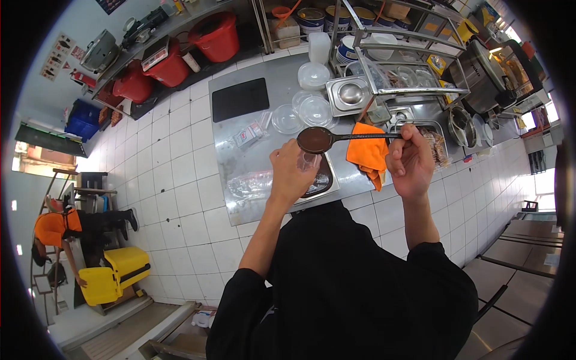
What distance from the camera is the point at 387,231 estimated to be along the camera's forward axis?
1447mm

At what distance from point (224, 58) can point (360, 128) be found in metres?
1.63

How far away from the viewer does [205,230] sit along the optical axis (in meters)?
1.57

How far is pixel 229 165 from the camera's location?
70.5 centimetres

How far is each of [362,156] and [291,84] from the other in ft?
1.40

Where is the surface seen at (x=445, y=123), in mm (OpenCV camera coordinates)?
(847, -329, 668)

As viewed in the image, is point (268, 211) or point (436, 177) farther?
point (436, 177)

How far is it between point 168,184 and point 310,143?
75.21 inches

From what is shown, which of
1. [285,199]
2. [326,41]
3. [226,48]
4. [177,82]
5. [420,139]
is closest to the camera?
[420,139]

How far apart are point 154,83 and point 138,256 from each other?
201.7 cm

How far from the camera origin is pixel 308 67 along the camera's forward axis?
678 millimetres

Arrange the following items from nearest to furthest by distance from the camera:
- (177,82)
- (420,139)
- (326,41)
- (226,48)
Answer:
(420,139) → (326,41) → (226,48) → (177,82)

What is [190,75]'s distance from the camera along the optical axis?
5.161ft

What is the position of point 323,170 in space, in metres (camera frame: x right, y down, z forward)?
(0.117, -0.046, 0.582)

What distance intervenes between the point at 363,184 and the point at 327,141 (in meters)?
0.48

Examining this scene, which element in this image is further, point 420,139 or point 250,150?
point 250,150

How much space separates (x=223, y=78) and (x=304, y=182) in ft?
2.50

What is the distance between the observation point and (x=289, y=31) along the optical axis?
4.546ft

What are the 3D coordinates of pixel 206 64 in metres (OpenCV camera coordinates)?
(-0.881, -1.317, 1.556)

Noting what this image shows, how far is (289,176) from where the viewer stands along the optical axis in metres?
0.34

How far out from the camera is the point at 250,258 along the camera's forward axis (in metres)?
0.40

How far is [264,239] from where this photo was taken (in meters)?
0.38

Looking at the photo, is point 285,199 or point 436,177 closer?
point 285,199
